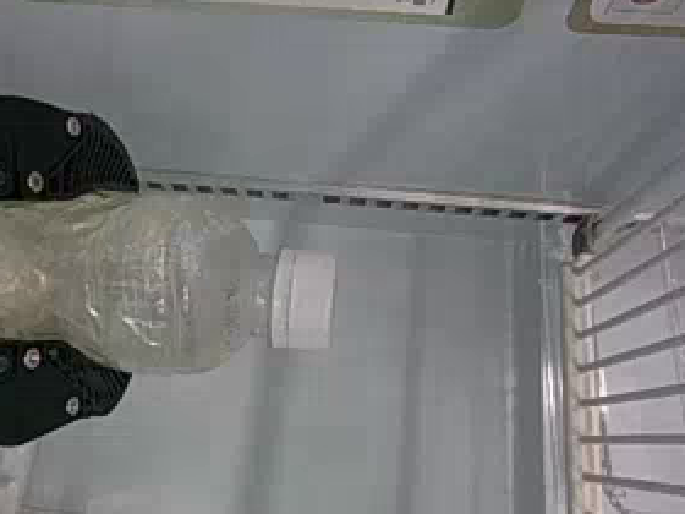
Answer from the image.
> distance camera pixel (612, 177)
A. 38 centimetres
B. 25 centimetres
C. 17 centimetres
B
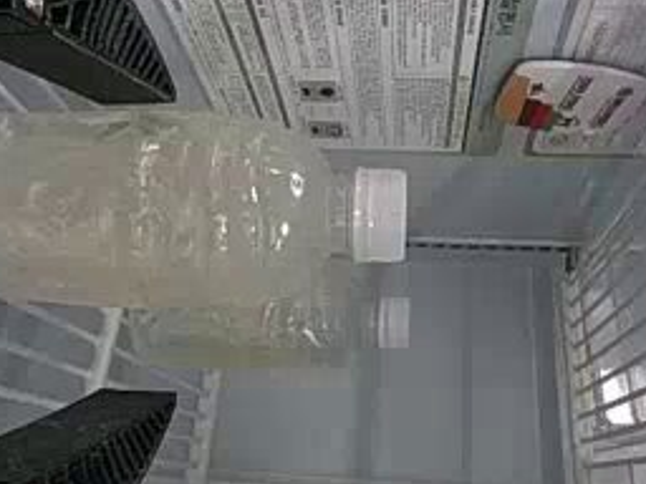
> distance camera pixel (283, 412)
A. 91 centimetres
B. 43 centimetres
C. 21 centimetres
D. 10 centimetres
B
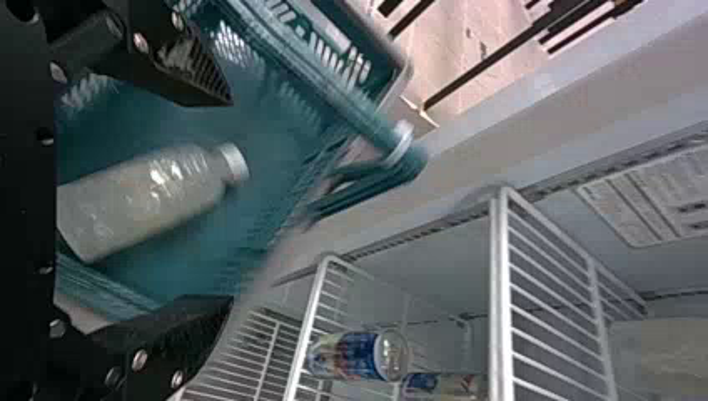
> distance camera pixel (408, 236)
A. 7 centimetres
B. 44 centimetres
C. 13 centimetres
D. 24 centimetres
B
